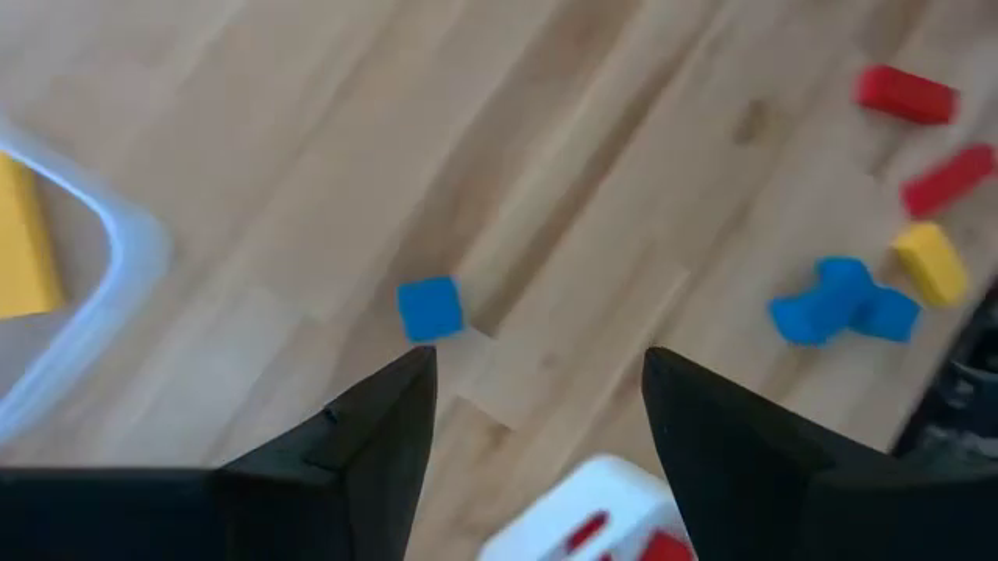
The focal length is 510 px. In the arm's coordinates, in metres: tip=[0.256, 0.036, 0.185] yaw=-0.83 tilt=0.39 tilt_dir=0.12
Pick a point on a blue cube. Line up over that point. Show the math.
Blue cube: at (429, 306)
Spot straight below the gripper: (448, 309)
Offset right in the image ≈ -0.010 m
Offset up in the image ≈ 0.001 m
Image right, in the arm's axes = (cos(yaw), sin(yaw)) = (cos(-0.83), sin(-0.83)) = (0.675, -0.738)
Image up, in the arm's axes = (-sin(yaw), cos(yaw)) = (0.738, 0.675)
Move = offset right × image right + offset up × image up = -0.010 × (0.675, -0.738) + 0.001 × (0.738, 0.675) = (-0.006, 0.008) m
Target = tip + move = (0.256, 0.036) + (-0.006, 0.008) = (0.250, 0.044) m
Distance to move = √((-0.006)² + 0.008²) = 0.010 m
Lined up before moving (within 0.02 m)? 0.010 < 0.02, so yes
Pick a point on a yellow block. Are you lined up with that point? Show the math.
Yellow block: at (24, 256)
Spot straight below the gripper: (448, 309)
Offset right in the image ≈ -0.202 m
Offset up in the image ≈ 0.029 m
Image right, in the arm's axes = (cos(yaw), sin(yaw)) = (cos(-0.83), sin(-0.83)) = (0.675, -0.738)
Image up, in the arm's axes = (-sin(yaw), cos(yaw)) = (0.738, 0.675)
Move = offset right × image right + offset up × image up = -0.202 × (0.675, -0.738) + 0.029 × (0.738, 0.675) = (-0.115, 0.169) m
Target = tip + move = (0.256, 0.036) + (-0.115, 0.169) = (0.141, 0.205) m
Distance to move = √((-0.115)² + 0.169²) = 0.204 m
Lined up (within 0.02 m)? 0.204 ≥ 0.02, so no
